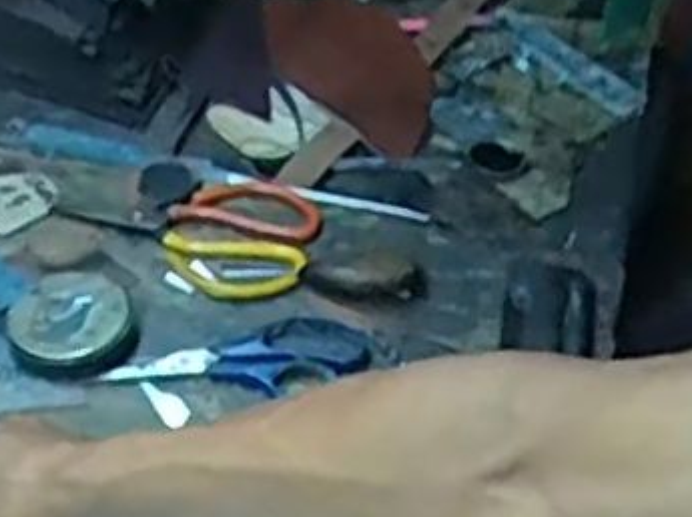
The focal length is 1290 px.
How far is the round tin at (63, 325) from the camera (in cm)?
80.4
